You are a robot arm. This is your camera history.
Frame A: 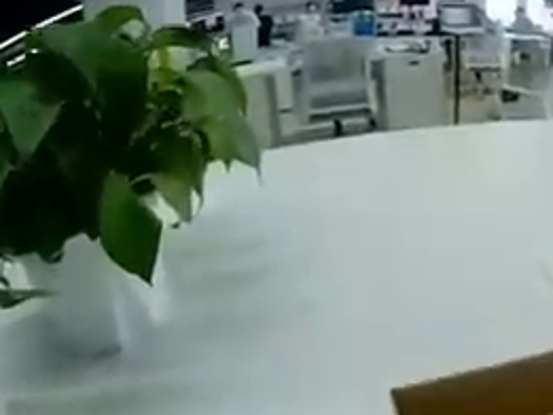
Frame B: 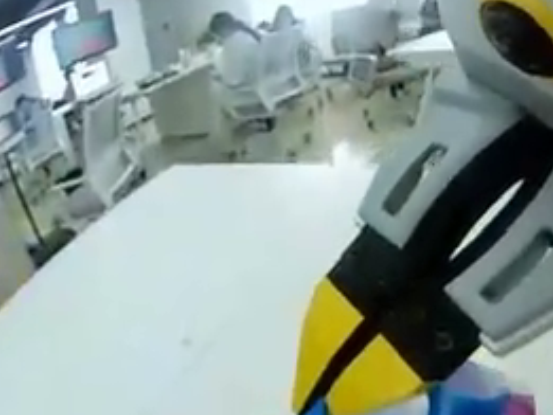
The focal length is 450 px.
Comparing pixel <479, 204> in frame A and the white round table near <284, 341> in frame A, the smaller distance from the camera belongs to the white round table near <284, 341> in frame A.
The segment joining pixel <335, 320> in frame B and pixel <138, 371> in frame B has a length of 46.6 centimetres.
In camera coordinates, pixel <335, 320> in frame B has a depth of 13.5 centimetres.
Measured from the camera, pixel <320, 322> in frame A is 37.8 centimetres away.
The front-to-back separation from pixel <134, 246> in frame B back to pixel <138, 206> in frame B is 18.5 centimetres.
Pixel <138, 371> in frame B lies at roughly 52.4 centimetres from the camera.
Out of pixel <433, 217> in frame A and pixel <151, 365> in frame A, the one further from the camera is pixel <433, 217> in frame A.
